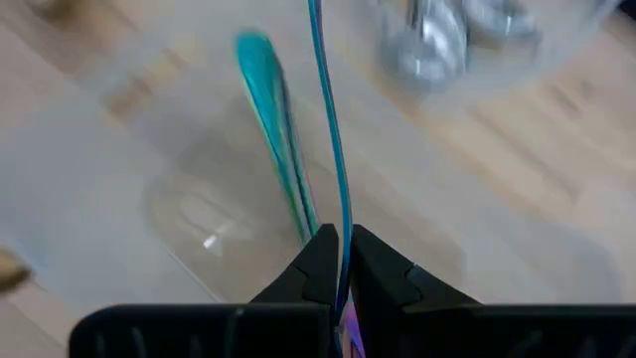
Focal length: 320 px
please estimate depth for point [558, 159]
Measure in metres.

0.208

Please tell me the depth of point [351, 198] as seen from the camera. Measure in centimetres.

19.5

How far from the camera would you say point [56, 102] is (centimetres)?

19.5

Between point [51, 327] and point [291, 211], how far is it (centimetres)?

14.4

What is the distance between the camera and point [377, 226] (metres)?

0.193

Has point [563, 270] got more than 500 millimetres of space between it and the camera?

no

